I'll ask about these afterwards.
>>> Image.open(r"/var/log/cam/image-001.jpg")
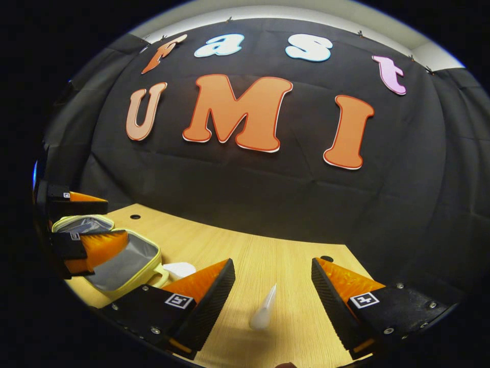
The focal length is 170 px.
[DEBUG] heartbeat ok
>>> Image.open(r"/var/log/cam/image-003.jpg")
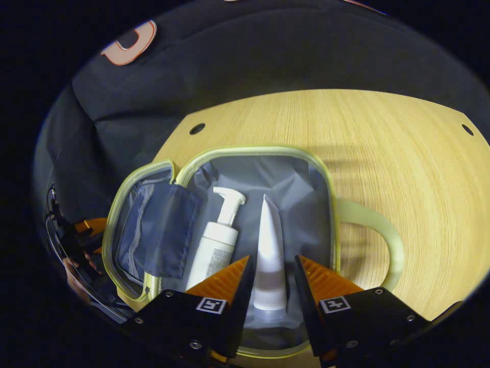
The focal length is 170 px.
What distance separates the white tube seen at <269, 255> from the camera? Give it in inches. 6 inches
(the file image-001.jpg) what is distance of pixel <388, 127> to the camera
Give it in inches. 16 inches
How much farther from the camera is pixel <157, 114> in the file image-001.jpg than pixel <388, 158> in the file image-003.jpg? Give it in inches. 15 inches
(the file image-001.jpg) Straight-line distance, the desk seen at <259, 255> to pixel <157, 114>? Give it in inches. 29 inches
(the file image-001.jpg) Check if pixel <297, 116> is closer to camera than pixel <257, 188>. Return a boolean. True
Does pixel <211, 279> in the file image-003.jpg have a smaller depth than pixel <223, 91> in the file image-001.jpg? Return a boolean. True
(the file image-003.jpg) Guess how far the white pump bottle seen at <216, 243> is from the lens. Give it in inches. 7 inches
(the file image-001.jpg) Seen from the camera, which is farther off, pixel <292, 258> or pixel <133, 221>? Pixel <133, 221>
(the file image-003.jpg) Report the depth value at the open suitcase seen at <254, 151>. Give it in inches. 8 inches
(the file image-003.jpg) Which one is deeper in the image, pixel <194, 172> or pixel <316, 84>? Pixel <316, 84>
